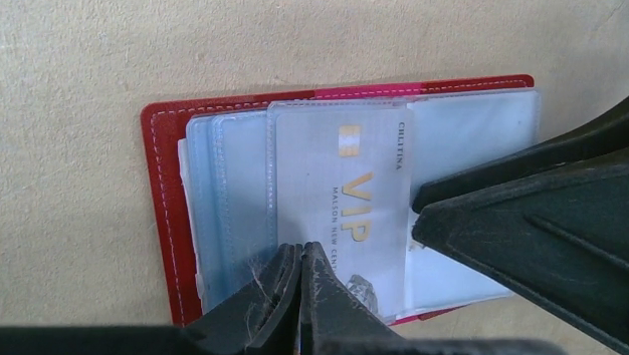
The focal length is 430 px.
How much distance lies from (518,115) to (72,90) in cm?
16.0

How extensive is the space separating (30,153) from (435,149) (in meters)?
0.133

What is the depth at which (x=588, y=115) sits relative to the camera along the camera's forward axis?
0.218 m

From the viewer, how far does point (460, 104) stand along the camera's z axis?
0.163m

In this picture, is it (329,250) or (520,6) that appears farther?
(520,6)

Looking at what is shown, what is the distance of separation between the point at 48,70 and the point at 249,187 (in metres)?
0.066

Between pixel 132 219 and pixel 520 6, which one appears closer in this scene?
pixel 132 219

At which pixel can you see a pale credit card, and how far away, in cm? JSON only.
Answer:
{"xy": [349, 205], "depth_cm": 15.5}

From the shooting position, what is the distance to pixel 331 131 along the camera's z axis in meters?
0.146

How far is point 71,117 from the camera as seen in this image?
0.127 m

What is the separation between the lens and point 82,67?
12.5 cm

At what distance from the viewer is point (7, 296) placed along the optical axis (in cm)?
13.0

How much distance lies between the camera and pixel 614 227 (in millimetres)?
127

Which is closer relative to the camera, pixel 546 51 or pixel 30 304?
pixel 30 304

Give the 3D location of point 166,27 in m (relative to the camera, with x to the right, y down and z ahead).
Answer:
(-0.045, -0.046, 0.132)

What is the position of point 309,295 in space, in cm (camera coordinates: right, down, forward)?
(-0.1, 2.6, 9.3)

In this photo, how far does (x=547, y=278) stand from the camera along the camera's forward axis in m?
0.137
